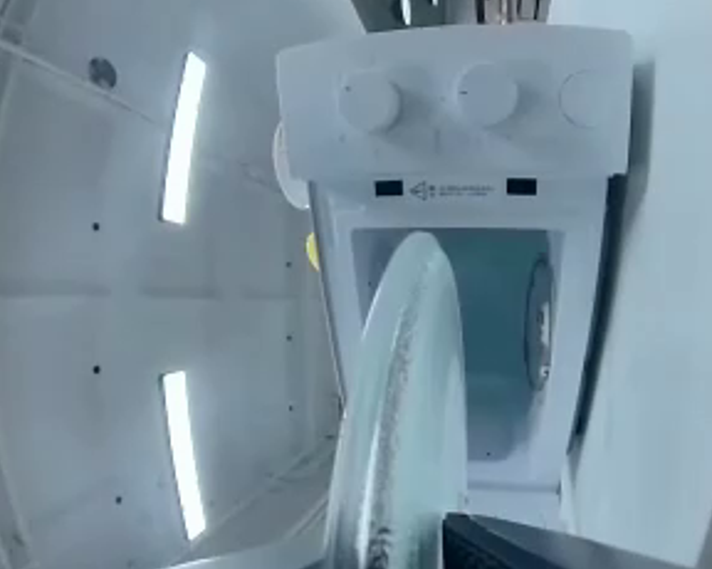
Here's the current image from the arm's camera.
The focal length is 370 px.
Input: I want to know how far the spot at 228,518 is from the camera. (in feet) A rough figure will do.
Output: roughly 12 feet
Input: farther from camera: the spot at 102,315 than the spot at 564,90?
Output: yes
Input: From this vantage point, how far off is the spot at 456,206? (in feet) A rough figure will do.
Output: roughly 1 foot
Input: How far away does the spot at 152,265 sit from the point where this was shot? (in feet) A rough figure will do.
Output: roughly 10 feet
